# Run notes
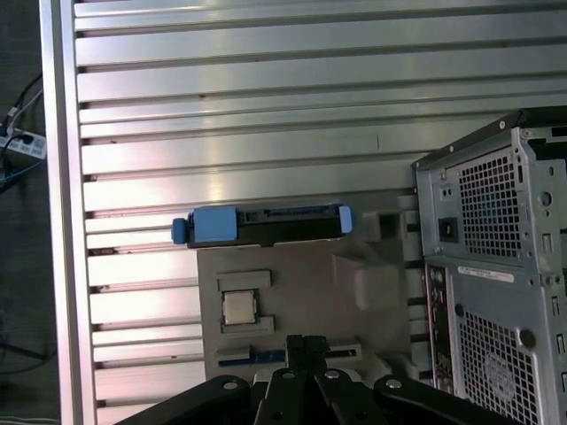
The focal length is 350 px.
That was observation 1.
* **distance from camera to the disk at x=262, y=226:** 22.3 cm
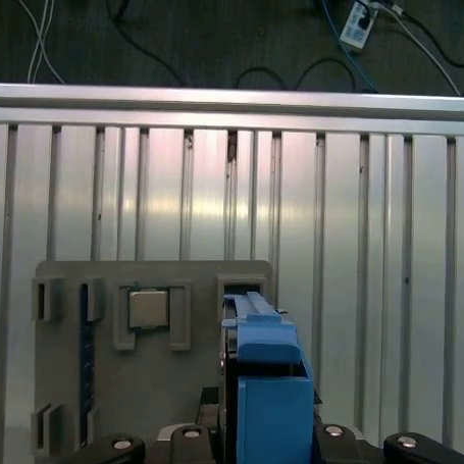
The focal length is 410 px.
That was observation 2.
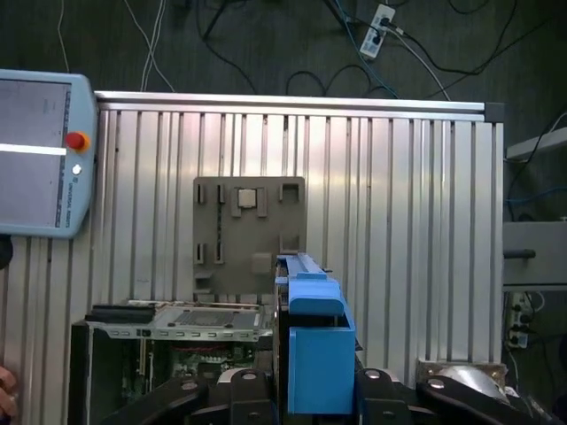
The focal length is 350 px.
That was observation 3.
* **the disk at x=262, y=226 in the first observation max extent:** 10.9 cm
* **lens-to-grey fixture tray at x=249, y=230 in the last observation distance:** 65.3 cm
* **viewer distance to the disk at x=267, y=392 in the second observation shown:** 11.1 cm
